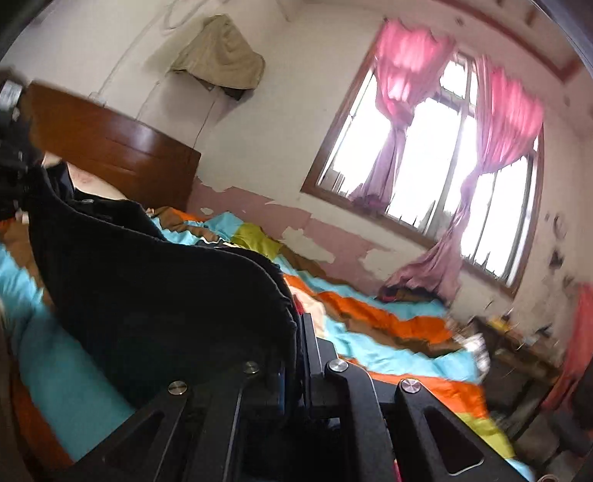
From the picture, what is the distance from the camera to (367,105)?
59.14 inches

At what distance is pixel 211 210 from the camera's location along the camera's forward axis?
5.578ft

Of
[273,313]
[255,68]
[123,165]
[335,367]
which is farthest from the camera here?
[255,68]

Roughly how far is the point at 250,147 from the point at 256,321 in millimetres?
1731

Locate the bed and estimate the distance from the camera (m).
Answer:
[372, 349], 0.739 m

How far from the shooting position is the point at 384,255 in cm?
143.4

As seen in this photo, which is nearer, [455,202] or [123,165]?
[123,165]

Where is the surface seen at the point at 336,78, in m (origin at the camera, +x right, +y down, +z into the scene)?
(0.316, -1.272, 1.504)

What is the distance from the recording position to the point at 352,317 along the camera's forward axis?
3.087ft

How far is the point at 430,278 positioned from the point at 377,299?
0.393 m

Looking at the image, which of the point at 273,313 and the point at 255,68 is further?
the point at 255,68

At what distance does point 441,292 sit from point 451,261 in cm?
20.6

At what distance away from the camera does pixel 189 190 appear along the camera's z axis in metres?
1.686

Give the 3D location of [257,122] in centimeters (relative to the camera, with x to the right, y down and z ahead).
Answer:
(-29.1, -91.5, 163.3)

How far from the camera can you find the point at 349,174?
1545 millimetres

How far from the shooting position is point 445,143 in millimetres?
1367

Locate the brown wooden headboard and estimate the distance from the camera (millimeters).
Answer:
(103, 154), 870 millimeters

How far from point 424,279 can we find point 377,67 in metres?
1.595

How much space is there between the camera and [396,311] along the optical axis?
1131 millimetres
